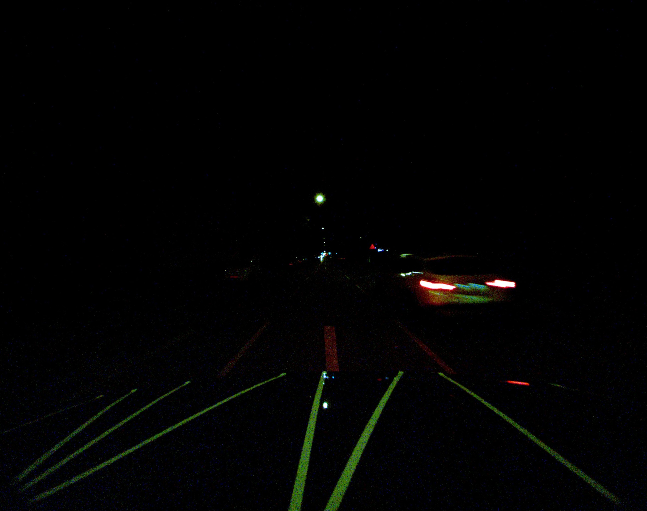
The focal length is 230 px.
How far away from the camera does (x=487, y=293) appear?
3.20 m

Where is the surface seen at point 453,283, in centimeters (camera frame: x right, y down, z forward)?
(200, 39, 354)

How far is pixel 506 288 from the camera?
3.28 meters

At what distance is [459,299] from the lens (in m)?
3.38

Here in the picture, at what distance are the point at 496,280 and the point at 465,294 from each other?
0.78m

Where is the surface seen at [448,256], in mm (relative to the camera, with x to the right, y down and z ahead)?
(6736, -86, 12384)

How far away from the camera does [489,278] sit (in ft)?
11.9

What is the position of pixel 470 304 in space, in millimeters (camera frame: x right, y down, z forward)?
(2062, 656, 3208)

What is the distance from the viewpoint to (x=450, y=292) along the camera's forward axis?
3.46 m

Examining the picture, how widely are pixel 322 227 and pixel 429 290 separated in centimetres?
5123

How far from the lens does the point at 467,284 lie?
3.37 meters

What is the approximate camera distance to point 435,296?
3808mm

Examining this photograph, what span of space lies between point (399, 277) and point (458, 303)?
2.43 m

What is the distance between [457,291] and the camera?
3.37 m

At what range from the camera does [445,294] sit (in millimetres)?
3561
